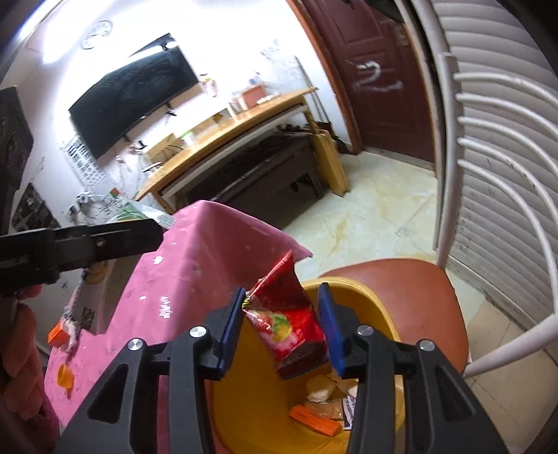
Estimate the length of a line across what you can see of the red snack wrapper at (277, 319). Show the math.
Real size: about 3.2 cm
Edges: (253, 329), (312, 306)
Size in pixels = sqrt((312 - 253)^2 + (329 - 306)^2) = 63 px
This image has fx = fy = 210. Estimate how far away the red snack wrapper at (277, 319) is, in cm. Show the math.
Distance from the camera = focal length * real size / size in pixels = 210 * 3.2 / 63 = 10.7 cm
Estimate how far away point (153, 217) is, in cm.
11.3
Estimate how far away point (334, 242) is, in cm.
117.4
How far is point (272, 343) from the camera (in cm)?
9.4
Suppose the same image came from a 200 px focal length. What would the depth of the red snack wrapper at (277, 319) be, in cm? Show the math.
Distance from the camera = focal length * real size / size in pixels = 200 * 3.2 / 63 = 10.2 cm
